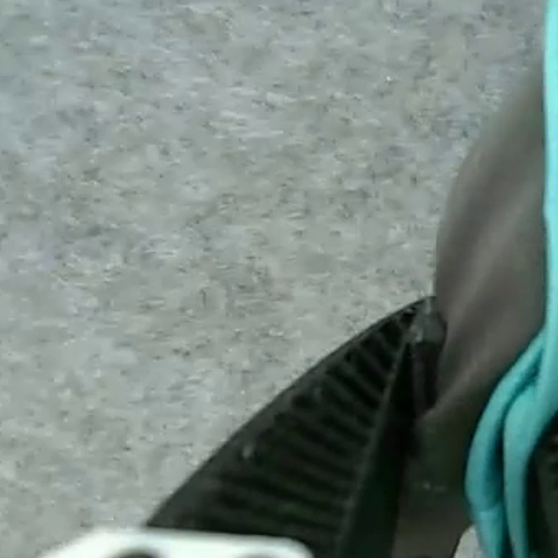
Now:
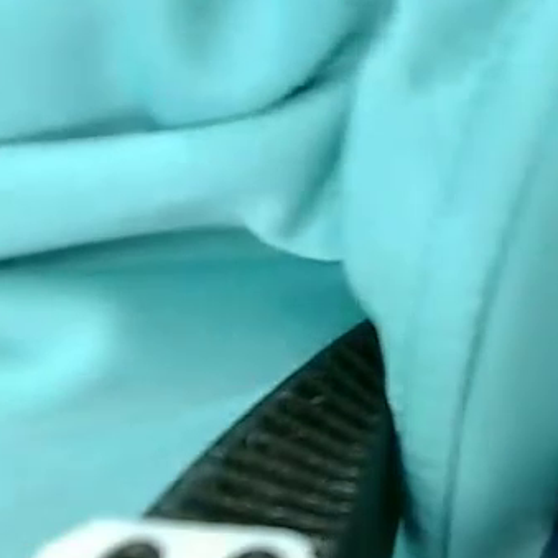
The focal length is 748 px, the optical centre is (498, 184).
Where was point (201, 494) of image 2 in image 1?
on the gripper
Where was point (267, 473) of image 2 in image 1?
on the gripper
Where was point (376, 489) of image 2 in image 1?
on the gripper
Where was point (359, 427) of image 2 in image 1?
on the gripper
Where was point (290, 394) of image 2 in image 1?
on the gripper
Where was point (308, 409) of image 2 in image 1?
on the gripper
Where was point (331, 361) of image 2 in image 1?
on the gripper
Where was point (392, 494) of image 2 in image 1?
on the gripper
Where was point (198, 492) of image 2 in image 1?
on the gripper
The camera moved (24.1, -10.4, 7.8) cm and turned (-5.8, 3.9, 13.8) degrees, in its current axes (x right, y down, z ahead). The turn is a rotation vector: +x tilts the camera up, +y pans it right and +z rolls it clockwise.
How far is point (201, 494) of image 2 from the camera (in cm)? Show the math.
Same point in image 1: it moves with the camera, so can't triangulate
Depth by eye ~ 8.2 cm
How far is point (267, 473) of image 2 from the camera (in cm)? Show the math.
Same point in image 1: it moves with the camera, so can't triangulate
Depth by eye ~ 8.6 cm
